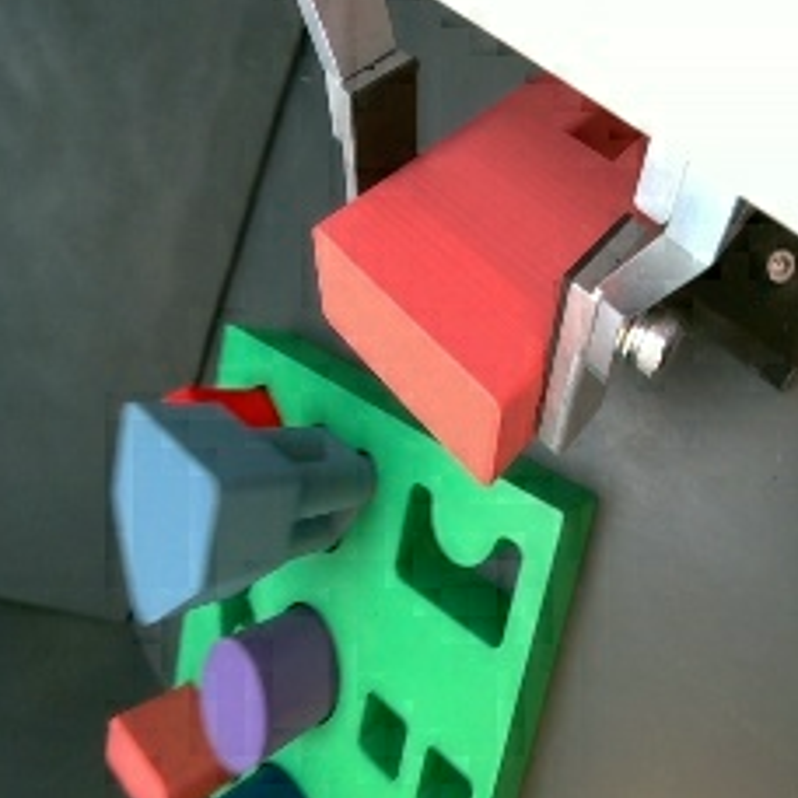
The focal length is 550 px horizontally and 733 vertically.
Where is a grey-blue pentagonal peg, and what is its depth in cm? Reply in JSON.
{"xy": [208, 502], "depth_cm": 19.4}
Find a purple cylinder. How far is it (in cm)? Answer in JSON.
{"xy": [271, 684], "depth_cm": 26.1}
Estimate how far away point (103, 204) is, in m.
0.377
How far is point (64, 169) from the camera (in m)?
0.365
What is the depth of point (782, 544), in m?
0.227
